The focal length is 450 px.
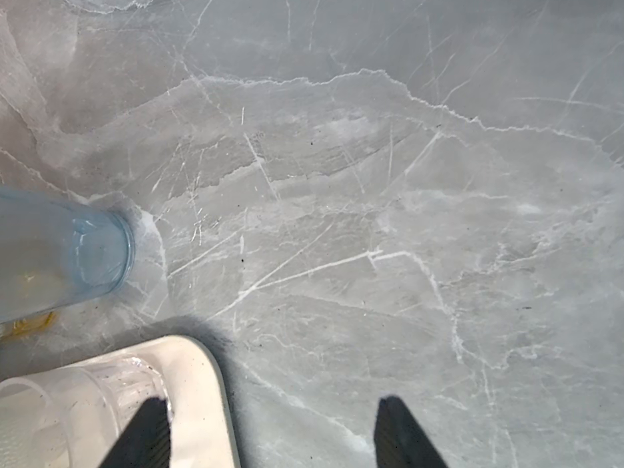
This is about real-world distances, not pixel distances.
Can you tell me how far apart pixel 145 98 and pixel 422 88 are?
213mm

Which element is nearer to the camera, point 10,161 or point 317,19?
point 317,19

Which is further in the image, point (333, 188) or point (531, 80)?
point (333, 188)

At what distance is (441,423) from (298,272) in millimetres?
109

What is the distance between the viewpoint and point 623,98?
0.23 metres

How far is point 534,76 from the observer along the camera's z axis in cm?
24.3

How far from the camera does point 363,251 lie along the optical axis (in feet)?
0.90

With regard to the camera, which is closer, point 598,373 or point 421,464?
point 421,464

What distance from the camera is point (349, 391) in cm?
27.8

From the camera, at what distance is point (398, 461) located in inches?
3.33

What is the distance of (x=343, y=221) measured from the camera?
0.28 m

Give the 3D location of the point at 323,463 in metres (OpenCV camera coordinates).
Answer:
(0.005, 0.122, 0.283)

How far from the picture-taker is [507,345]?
24.9cm

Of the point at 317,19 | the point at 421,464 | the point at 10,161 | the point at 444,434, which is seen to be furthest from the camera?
the point at 10,161

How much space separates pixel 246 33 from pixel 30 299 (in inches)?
8.35

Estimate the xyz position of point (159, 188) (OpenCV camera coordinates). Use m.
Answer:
(-0.116, -0.033, 0.331)

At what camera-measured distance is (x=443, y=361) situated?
26.0 cm

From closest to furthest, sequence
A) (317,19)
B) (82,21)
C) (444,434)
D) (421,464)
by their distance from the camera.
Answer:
(421,464) < (444,434) < (317,19) < (82,21)

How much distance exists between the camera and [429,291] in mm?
262

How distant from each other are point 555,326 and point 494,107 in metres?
0.11

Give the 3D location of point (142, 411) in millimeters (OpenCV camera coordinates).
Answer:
(-34, 32, 93)

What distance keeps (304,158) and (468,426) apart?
16.6cm

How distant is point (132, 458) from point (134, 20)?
35.2 centimetres
